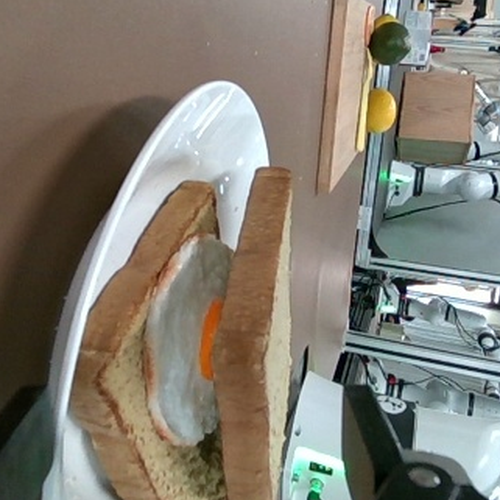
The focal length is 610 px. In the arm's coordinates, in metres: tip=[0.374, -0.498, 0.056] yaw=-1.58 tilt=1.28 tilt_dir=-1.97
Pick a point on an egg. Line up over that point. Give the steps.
Egg: pixel (186, 335)
Where the gripper would land: (103, 383)
Gap right in the image ≈ 0.038 m
Gap up in the image ≈ -0.012 m, ignoring height (the point only appears above the landing spot because of the viewpoint)
Image right, in the arm's axes = (cos(yaw), sin(yaw)) = (cos(-1.58), sin(-1.58)) = (-0.009, -1.000)
Image up, in the arm's axes = (-sin(yaw), cos(yaw)) = (1.000, -0.009)
Move = gap right × image right + gap up × image up = 0.038 × (-0.009, -1.000) + (-0.012) × (1.000, -0.009) = (-0.012, -0.038) m
New position = tip + move = (0.374, -0.498) + (-0.012, -0.038) = (0.362, -0.536) m
Distance to move = √((-0.012)² + (-0.038)²) = 0.040 m
Lined up before the move (within 0.02 m)? 0.040 ≥ 0.02, so no
